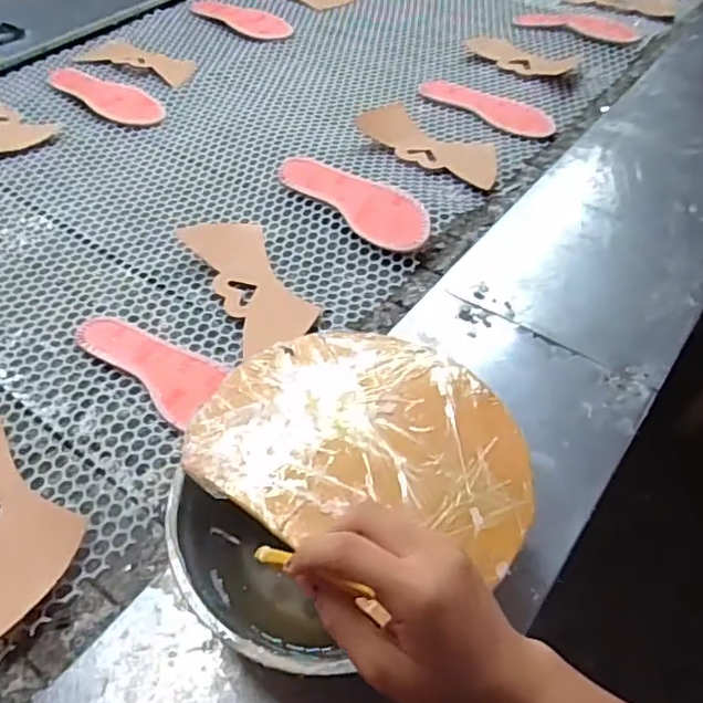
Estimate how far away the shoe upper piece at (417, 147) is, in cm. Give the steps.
Endpoints: (359, 115), (497, 174)
Actual size ≈ 21.4 cm
Size in pixels = sqrt((497 - 359)^2 + (174 - 115)^2) = 150 px
Focal length ≈ 630 px
Depth = focal length * actual size / size in pixels = 630 * 21.4 / 150 = 89.9 cm
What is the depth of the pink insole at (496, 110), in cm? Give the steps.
Endpoints: (418, 88), (556, 130)
Actual size ≈ 22.1 cm
Size in pixels = sqrt((556 - 418)^2 + (130 - 88)^2) = 144 px
Depth = focal length * actual size / size in pixels = 630 * 22.1 / 144 = 96.7 cm
